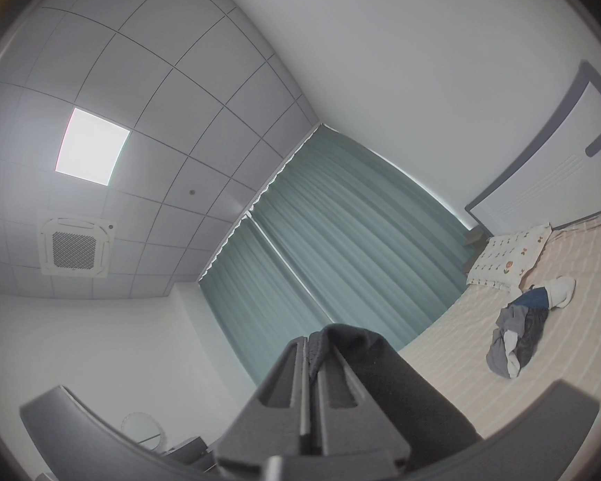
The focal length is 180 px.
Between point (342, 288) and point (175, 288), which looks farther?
point (175, 288)

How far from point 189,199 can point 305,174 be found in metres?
1.47

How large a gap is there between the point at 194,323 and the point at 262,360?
1.18 metres

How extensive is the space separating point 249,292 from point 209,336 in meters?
0.98

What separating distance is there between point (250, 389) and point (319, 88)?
3.81 meters

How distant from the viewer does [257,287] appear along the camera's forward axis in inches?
94.15

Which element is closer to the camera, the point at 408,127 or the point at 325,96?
the point at 408,127

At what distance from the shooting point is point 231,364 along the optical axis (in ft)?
7.32

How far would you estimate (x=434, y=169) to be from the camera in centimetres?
121.5

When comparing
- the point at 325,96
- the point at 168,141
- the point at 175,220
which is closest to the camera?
the point at 168,141

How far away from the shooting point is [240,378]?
2.14m

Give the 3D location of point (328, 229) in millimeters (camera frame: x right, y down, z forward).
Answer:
(322, -127, 2045)

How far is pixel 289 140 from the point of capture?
2.21 m

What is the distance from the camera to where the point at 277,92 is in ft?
5.29

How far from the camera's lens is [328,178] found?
2.13 meters

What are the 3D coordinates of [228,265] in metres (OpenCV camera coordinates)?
(-1.136, 0.394, 2.705)

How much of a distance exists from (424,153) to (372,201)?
2.557 ft

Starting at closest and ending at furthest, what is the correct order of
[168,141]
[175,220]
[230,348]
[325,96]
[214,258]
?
[168,141], [325,96], [175,220], [230,348], [214,258]

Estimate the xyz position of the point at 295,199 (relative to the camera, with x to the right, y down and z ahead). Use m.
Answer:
(-0.063, -0.533, 2.300)

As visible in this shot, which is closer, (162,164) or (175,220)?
(162,164)

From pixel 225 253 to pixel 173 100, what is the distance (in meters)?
2.18

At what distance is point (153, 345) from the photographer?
6.227ft

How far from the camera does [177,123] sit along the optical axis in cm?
125.9
